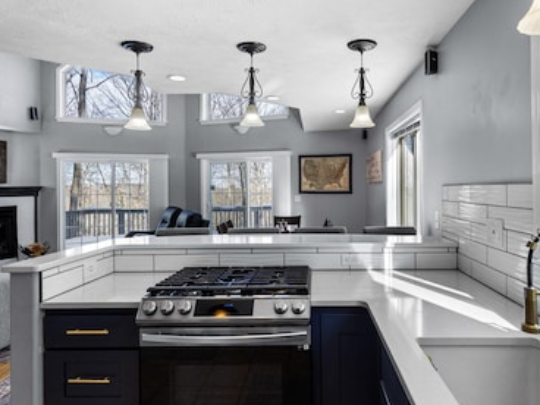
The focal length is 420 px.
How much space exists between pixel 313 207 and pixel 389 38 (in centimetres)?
494

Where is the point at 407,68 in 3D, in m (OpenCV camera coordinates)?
(1.11, -1.09, 3.35)

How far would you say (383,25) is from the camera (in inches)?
93.7

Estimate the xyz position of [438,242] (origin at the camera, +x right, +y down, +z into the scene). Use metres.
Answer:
(0.98, 0.23, 2.47)

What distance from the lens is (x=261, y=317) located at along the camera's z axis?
1.71 metres

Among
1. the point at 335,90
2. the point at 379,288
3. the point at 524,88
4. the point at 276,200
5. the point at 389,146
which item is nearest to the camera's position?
the point at 524,88

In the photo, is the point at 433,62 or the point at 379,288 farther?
the point at 433,62

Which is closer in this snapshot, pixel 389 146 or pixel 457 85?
pixel 457 85

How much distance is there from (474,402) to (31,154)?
7.77 metres

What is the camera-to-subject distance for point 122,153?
24.4 feet

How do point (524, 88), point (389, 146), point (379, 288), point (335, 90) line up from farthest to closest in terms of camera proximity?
point (389, 146)
point (335, 90)
point (379, 288)
point (524, 88)

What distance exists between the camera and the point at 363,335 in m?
1.81

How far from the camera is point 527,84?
160cm

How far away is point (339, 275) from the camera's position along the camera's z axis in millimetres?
2333

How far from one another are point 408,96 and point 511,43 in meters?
2.03

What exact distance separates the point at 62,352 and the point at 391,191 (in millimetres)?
4323

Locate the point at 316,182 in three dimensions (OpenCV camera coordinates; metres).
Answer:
(0.81, -0.36, 7.37)

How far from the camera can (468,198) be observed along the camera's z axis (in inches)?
87.2

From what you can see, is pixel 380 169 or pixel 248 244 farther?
pixel 380 169

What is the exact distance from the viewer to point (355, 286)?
2.05 metres

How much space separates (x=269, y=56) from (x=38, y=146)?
5987 millimetres

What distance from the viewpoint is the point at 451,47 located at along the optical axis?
8.07ft

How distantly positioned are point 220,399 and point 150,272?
93 cm
